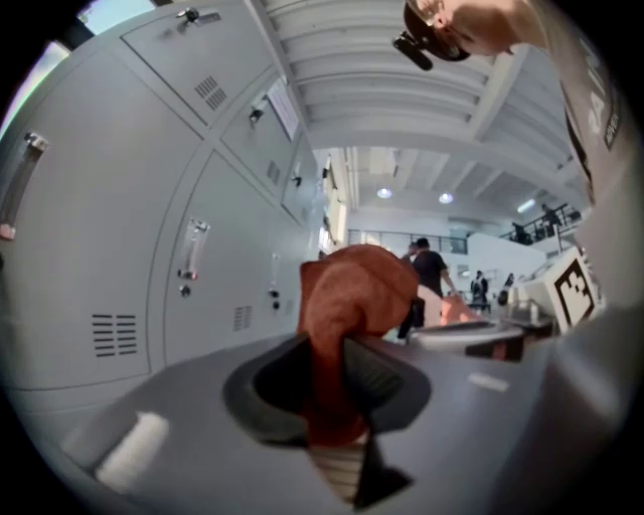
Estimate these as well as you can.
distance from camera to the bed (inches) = Not in view.
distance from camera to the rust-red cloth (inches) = 4.0
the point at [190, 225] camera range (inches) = 8.5
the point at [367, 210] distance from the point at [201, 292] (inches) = 270.7
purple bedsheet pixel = Purple bedsheet not visible.
